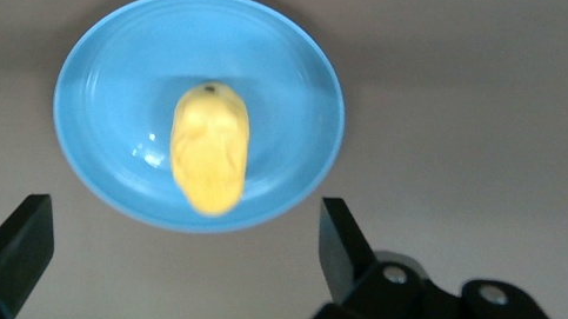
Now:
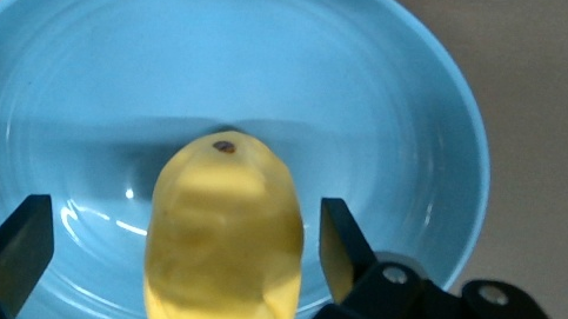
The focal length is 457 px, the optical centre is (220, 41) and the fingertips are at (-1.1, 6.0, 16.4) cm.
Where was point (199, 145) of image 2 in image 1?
[197, 88]
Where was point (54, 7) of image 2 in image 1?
[121, 23]
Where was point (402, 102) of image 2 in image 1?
[303, 66]
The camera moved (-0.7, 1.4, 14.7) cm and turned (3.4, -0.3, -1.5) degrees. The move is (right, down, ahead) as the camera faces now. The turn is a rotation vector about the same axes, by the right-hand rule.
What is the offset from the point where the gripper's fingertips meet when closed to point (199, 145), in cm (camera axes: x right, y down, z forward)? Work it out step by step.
In image 1: (197, 88)
Lens distortion: small
Without the rotation = (197, 88) rotated by (-3.4, 0.3, 1.5) degrees = (198, 115)
Shift in y = 115 - 145 = -30 px
Pixels from centre = 115 - 41 = 74 px
Depth = (focal length * move down - pixels from centre * move ahead) / shift = (457 * 1.4 - 74 * 14.7) / (-30) = (639.8 - 1087.8) / (-30) = -448 / (-30) = 14.9 cm
Right of the camera = (x - centre x) * depth / focal length = (199 - 220) * 14.9 / 457 = -0.7 cm
Down from the camera = (y - centre y) * depth / focal length = (145 - 41) * 14.9 / 457 = 3.4 cm
Offset = (right, down, depth) - fingertips = (-0.7, 3.4, 14.9) - (-1.1, 6.0, 16.4) = (0.4, -2.6, -1.5) cm
Between the fingers? no
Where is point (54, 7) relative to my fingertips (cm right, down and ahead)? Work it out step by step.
In image 1: (121, 23)
Lens distortion: small
Without the rotation = (121, 23) rotated by (-3.4, 0.3, 1.5) degrees = (124, 48)
Shift in x = 124 - 54 = 70 px
Pixels from centre = 124 - 220 = -96 px
Depth = (focal length * move right - pixels from centre * move ahead) / shift = (457 * (-0.7) - (-96) * 14.7) / 70 = (-319.9 - (-1411.2)) / 70 = 1091.3 / 70 = 15.6 cm
Right of the camera = (x - centre x) * depth / focal length = (54 - 220) * 15.6 / 457 = -5.7 cm
Down from the camera = (y - centre y) * depth / focal length = (7 - 41) * 15.6 / 457 = -1.2 cm
Offset = (right, down, depth) - fingertips = (-5.7, -1.2, 15.6) - (-1.1, 6.0, 16.4) = (-4.6, -7.2, -0.8) cm
Between the fingers? no
